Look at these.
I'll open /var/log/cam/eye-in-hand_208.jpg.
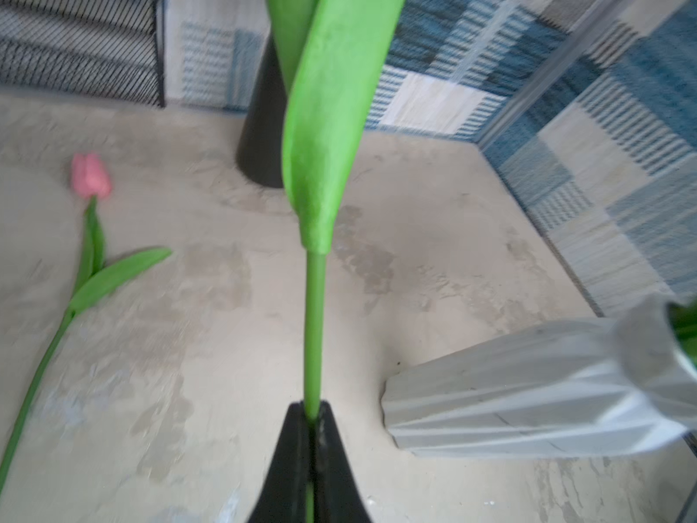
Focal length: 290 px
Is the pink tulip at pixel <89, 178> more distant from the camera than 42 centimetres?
No

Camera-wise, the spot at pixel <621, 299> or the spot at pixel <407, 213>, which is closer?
The spot at pixel <407, 213>

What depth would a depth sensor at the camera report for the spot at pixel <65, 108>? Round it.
~32 centimetres

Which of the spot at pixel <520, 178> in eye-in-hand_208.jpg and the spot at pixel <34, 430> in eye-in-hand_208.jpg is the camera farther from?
The spot at pixel <520, 178> in eye-in-hand_208.jpg

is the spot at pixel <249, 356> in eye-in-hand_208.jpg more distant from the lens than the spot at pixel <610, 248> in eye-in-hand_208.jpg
No

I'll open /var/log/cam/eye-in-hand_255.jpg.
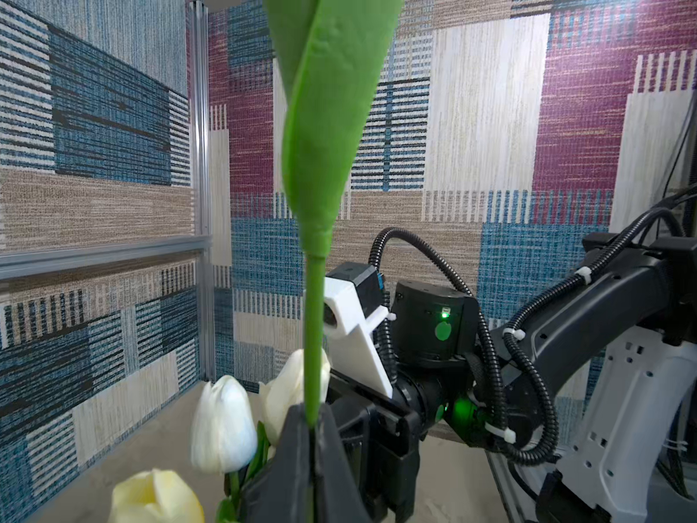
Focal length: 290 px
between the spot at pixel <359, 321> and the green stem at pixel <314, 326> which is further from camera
The spot at pixel <359, 321>

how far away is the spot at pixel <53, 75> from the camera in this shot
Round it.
~40 centimetres

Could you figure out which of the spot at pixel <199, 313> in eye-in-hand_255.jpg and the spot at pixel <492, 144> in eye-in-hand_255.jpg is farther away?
The spot at pixel <199, 313> in eye-in-hand_255.jpg

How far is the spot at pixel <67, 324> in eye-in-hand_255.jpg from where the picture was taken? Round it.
~46 centimetres

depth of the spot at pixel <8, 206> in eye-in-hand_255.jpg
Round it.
~36 centimetres

